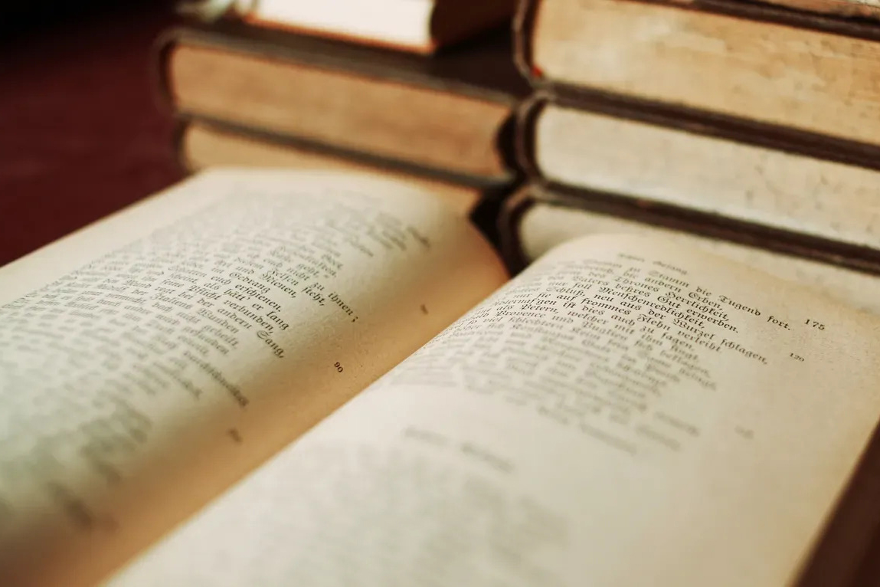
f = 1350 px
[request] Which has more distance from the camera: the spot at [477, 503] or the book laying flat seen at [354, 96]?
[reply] the book laying flat seen at [354, 96]
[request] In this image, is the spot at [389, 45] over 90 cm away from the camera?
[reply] no
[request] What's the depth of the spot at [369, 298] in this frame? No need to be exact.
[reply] about 37 cm
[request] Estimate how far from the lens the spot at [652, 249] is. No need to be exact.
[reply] about 38 cm
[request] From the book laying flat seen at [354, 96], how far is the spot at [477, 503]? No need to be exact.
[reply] about 20 cm
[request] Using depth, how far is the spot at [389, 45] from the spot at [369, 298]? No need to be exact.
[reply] about 13 cm
